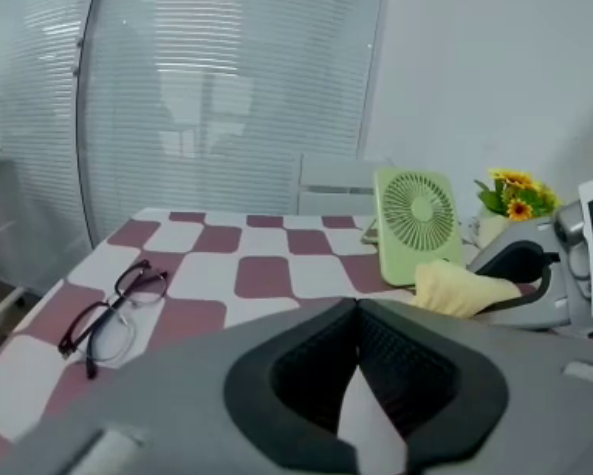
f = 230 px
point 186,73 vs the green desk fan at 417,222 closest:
the green desk fan at 417,222
